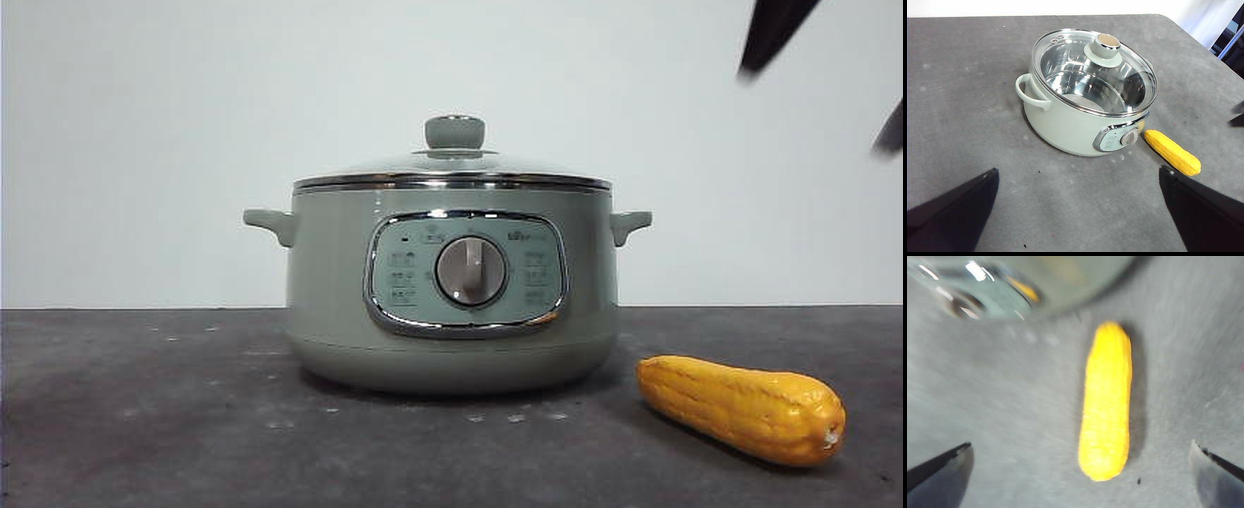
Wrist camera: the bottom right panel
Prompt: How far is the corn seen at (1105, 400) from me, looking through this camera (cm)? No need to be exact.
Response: 26cm

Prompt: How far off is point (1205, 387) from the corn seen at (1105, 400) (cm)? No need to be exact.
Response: 9cm

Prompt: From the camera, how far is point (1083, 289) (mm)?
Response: 270mm

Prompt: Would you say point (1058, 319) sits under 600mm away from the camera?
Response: Yes

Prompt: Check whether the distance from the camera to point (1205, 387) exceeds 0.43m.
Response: No

